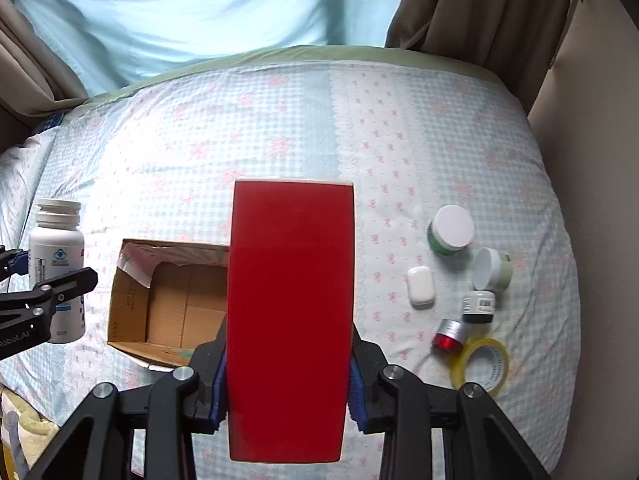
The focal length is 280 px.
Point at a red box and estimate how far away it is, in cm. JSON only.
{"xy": [289, 316], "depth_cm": 8.5}
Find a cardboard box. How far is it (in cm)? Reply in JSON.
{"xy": [163, 302], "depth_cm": 44.9}
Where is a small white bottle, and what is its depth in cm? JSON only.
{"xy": [479, 304], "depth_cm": 32.6}
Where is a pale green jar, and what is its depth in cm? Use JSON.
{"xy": [494, 269], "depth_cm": 31.7}
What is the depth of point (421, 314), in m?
0.384
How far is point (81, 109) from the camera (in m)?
0.706
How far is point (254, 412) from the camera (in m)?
0.082
